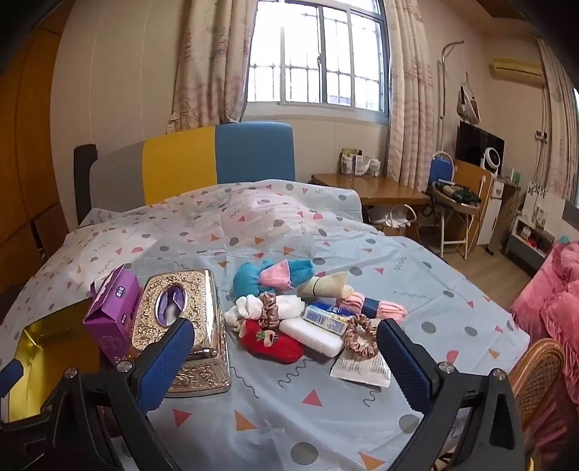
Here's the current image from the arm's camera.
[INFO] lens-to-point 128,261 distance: 52.1 centimeters
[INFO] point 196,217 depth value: 80.5 centimeters
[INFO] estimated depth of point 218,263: 52.0 centimeters
